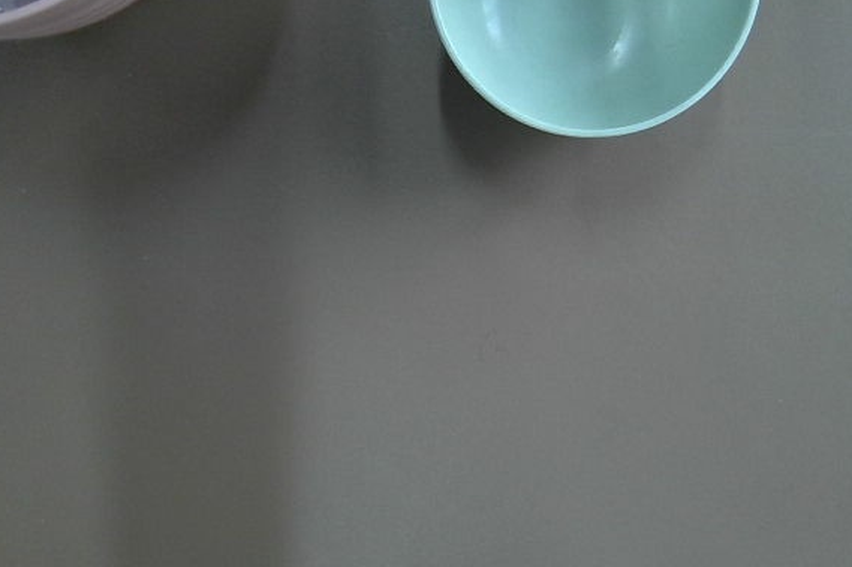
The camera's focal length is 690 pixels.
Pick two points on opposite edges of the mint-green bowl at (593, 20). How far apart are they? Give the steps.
Actual span ≈ 12.7 cm
Opposite edges: (437, 29), (750, 29)
Span in the image = 750 - 437 = 313 px
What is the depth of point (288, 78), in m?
0.34
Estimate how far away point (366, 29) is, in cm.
33.5
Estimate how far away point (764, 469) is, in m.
0.35
